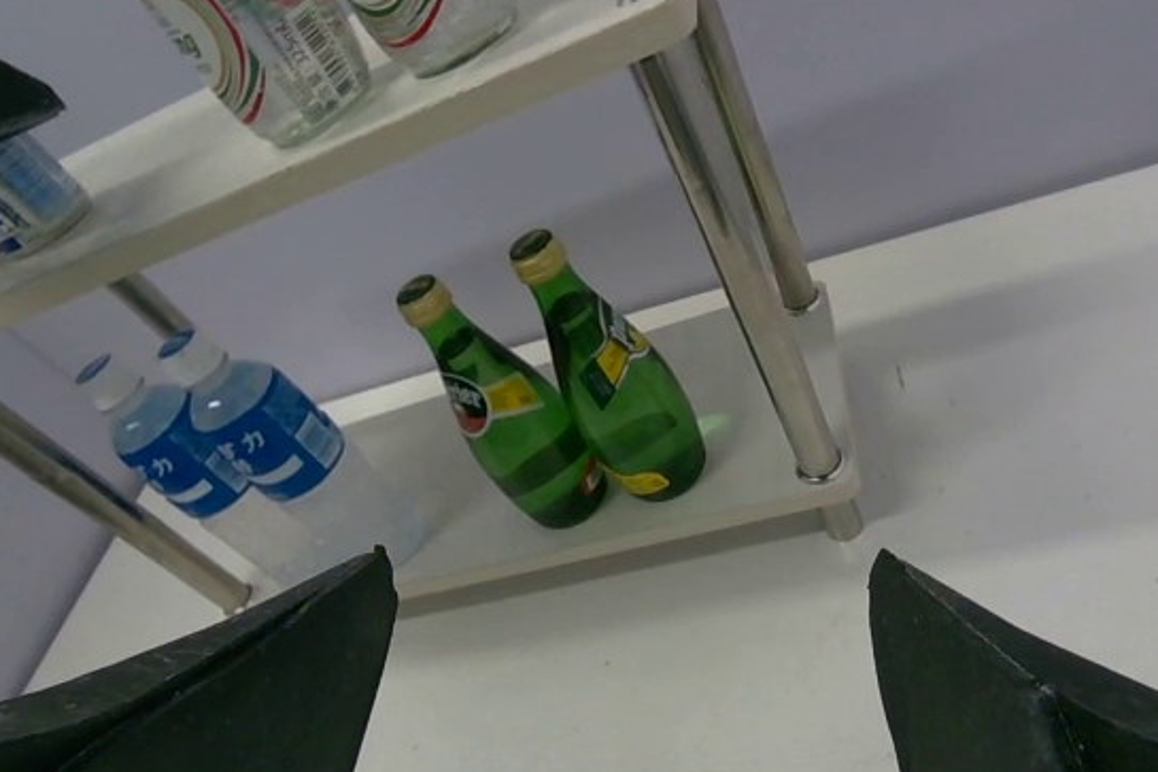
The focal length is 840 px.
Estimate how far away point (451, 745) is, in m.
0.564
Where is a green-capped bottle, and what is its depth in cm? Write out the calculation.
Location: (523, 437)
Edge pixels: (458, 422), (541, 375)
Size in pixels = sqrt((541 - 458)^2 + (422 - 375)^2) = 95 px
True size ≈ 5.6 cm
Depth = focal length * true size / size in pixels = 840 * 5.6 / 95 = 49.5 cm
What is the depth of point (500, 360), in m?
0.481
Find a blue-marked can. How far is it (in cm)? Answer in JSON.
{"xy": [32, 200], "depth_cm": 41.6}
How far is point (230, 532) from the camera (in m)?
0.580
